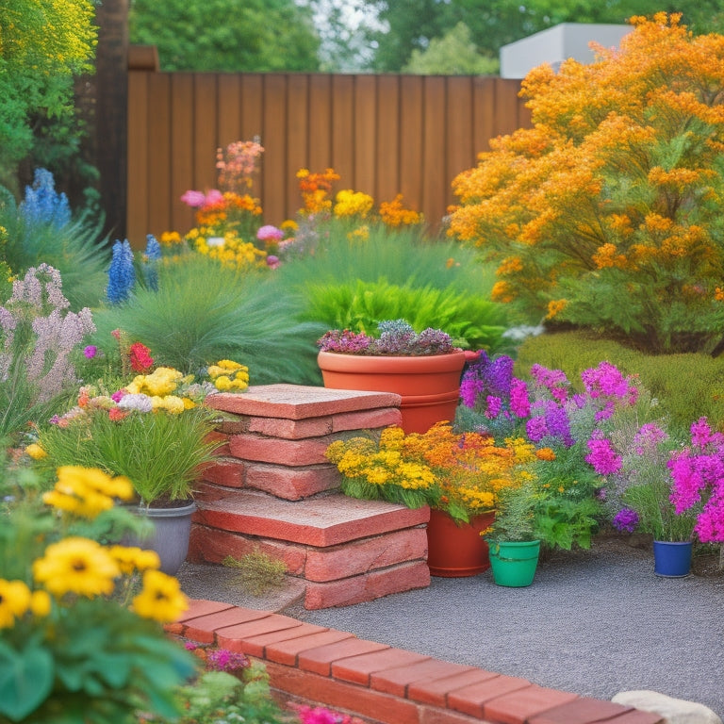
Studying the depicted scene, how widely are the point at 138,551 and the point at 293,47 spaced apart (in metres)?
18.5

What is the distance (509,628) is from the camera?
134 inches

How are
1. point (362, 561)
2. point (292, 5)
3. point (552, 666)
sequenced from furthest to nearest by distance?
point (292, 5)
point (362, 561)
point (552, 666)

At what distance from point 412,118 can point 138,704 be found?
853cm

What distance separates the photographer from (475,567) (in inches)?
163

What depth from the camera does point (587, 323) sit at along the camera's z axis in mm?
6098

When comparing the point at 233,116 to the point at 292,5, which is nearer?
the point at 233,116

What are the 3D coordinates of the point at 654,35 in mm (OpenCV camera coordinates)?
(1627, -1815, 5848)

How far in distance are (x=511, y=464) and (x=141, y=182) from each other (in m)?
6.29

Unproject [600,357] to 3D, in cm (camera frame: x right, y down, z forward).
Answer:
(123, -2, 541)

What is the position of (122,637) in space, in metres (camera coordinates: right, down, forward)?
(-0.35, 0.40, 1.54)

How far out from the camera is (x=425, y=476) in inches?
150

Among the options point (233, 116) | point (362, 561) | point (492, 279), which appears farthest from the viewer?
point (233, 116)

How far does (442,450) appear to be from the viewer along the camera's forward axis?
403cm

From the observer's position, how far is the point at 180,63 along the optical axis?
57.9ft

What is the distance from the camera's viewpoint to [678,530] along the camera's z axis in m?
4.03

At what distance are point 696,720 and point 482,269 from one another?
14.9 ft

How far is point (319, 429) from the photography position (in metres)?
3.96

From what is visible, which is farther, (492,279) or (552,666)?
(492,279)

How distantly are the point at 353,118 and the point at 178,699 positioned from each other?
7883 millimetres

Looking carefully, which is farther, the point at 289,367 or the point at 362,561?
the point at 289,367

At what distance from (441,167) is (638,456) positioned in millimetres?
6066

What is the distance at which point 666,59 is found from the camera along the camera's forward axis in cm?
570
